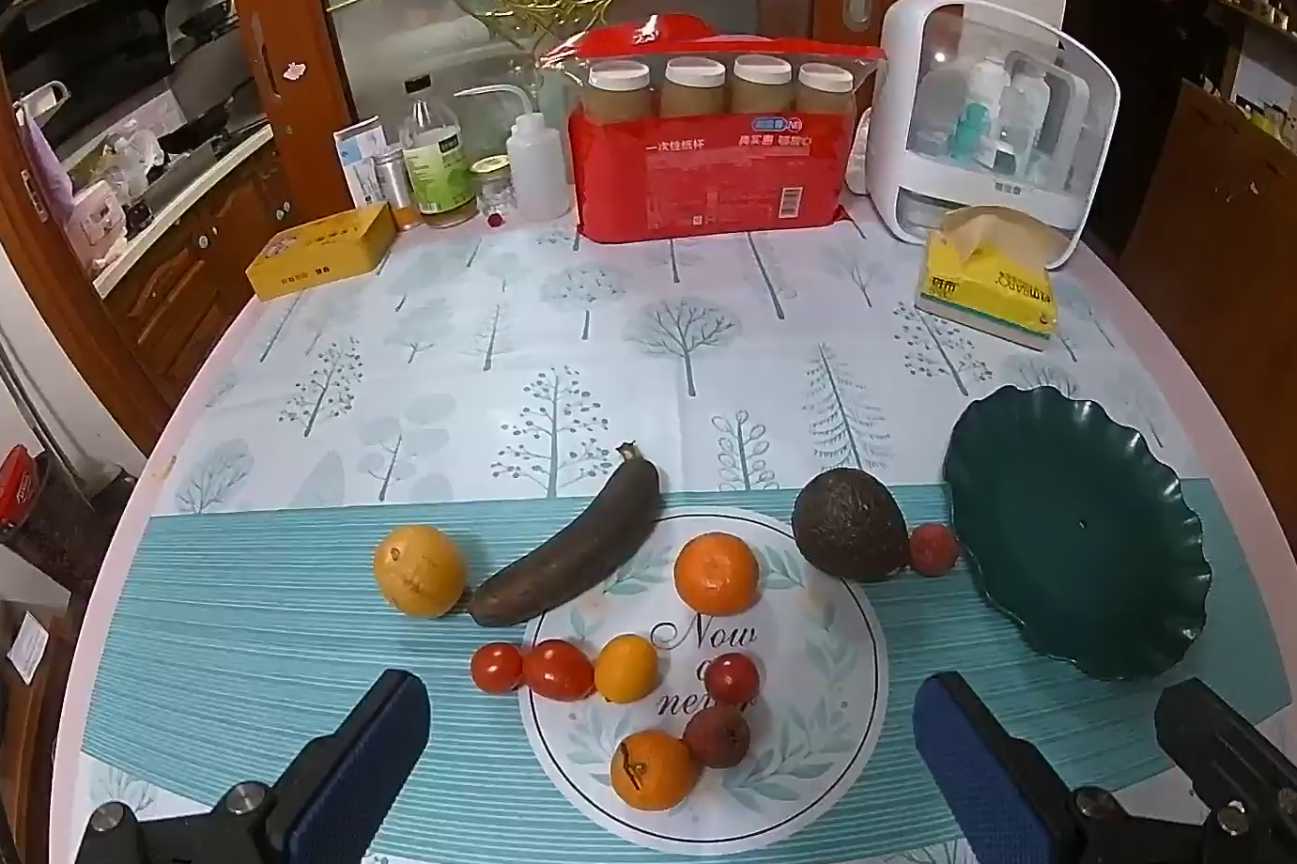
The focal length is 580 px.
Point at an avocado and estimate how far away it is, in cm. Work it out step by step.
Location: (849, 525)
Opposite edges: (822, 473), (876, 583)
Size in the image = sqrt((876 - 822)^2 + (583 - 473)^2) = 123 px
Actual size ≈ 6.9 cm
Distance from the camera = focal length * actual size / size in the image = 580 * 6.9 / 123 = 32.5 cm
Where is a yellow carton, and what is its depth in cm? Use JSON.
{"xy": [323, 253], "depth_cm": 53.4}
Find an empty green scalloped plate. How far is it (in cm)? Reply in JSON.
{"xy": [1082, 534], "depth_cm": 33.1}
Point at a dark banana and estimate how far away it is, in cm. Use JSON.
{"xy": [570, 548], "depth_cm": 31.4}
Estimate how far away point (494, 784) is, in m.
0.268
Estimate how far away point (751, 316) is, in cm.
47.2
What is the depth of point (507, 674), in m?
0.282
